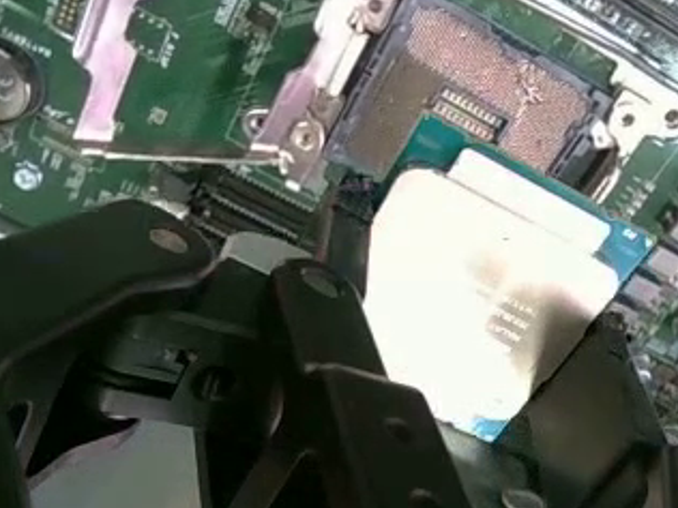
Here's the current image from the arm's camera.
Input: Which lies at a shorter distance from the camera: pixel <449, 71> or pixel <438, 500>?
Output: pixel <438, 500>
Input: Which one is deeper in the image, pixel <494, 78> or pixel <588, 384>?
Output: pixel <494, 78>
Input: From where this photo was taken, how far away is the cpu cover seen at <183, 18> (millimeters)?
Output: 225 mm
